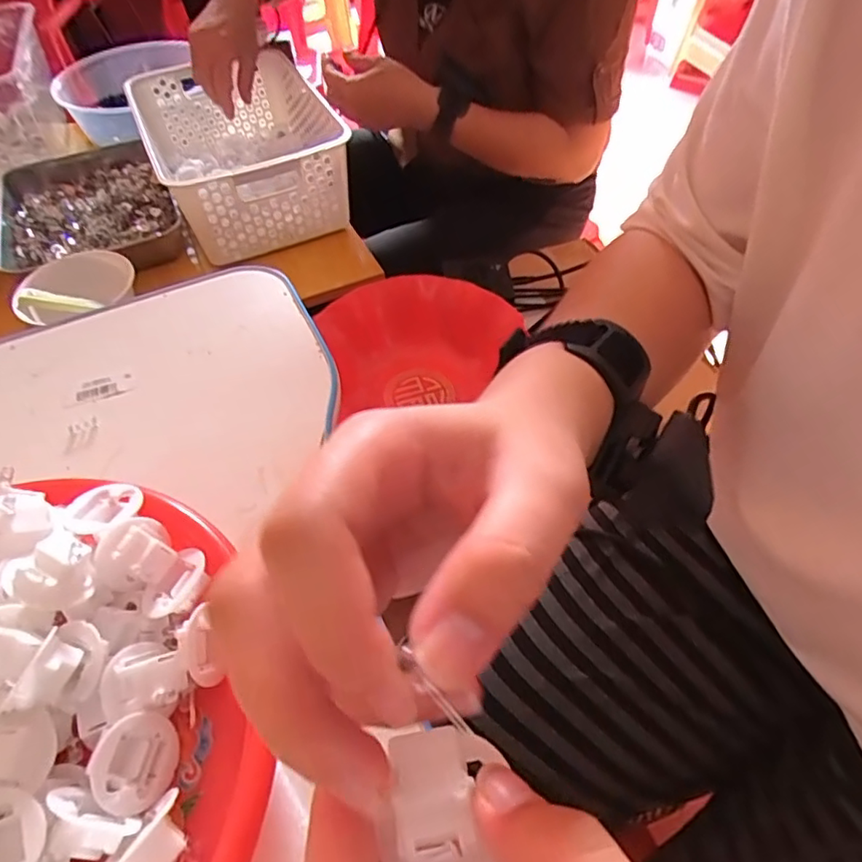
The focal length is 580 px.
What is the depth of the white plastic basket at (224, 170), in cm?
72.6
